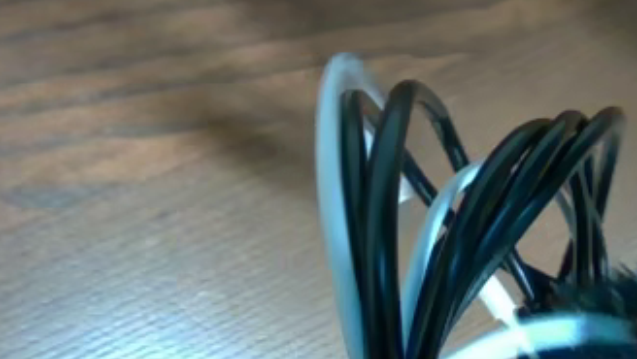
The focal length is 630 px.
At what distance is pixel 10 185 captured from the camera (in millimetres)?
243

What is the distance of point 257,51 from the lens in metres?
0.274

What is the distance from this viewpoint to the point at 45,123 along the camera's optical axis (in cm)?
24.7

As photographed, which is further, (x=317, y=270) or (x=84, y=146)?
(x=317, y=270)

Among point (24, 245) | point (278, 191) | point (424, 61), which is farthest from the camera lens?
point (424, 61)

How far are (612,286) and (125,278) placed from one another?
186mm

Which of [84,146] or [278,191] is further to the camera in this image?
[278,191]

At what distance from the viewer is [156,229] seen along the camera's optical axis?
10.27 inches

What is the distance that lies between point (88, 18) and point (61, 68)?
22 millimetres

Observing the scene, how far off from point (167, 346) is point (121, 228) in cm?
5.2

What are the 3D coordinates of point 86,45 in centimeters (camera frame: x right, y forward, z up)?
(-8.6, 25.1, 5.0)

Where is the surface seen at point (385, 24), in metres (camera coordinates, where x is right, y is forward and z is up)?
(0.032, 0.295, 0.073)

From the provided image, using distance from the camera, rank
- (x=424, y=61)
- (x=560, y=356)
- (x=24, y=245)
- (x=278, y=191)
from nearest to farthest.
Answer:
(x=560, y=356)
(x=24, y=245)
(x=278, y=191)
(x=424, y=61)

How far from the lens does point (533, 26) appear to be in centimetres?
32.5

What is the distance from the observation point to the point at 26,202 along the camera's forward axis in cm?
24.5

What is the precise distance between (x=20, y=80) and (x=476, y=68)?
0.201 m

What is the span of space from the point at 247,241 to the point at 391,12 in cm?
12.5

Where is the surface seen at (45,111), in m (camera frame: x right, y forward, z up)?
(-0.099, 0.246, 0.025)

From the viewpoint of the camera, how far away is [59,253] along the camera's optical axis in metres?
0.249

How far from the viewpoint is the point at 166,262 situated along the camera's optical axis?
0.861ft

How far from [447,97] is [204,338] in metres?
0.158

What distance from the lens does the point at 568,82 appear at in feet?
1.097
